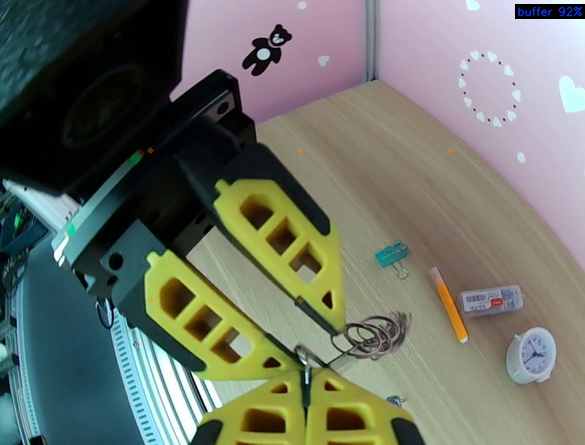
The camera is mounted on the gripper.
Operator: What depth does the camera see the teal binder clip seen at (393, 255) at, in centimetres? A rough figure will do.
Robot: 49 centimeters
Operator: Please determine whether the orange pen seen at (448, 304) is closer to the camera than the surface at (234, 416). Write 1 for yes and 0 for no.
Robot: 0
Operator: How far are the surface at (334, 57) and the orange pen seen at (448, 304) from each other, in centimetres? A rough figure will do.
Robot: 71 centimeters
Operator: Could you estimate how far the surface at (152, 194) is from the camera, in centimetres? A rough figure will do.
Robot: 10 centimeters
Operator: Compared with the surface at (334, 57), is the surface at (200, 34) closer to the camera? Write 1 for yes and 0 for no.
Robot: 1
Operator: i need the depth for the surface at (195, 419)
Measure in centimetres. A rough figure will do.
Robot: 38 centimeters
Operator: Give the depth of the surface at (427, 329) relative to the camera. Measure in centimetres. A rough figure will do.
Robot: 42 centimeters
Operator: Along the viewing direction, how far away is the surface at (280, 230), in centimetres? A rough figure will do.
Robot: 10 centimeters
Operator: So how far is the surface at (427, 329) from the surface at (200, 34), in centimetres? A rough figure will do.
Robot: 74 centimeters
